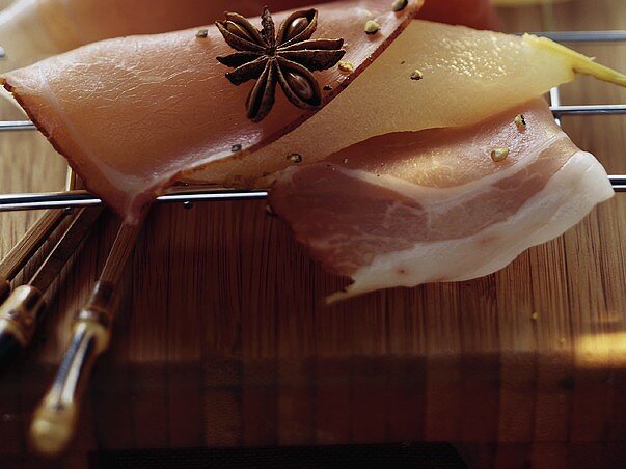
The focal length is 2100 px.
The straight-line distance between the pink cured ham located at (189, 92) and the pale yellow pear slice located at (442, 95) is 53 mm.
The straight-line distance between the pear wrapped in ham located at (341, 125) and the food skewer located at (83, 351) is 72 mm.
In this image, the depth of the food skewer located at (83, 351) is roughly 403 mm.
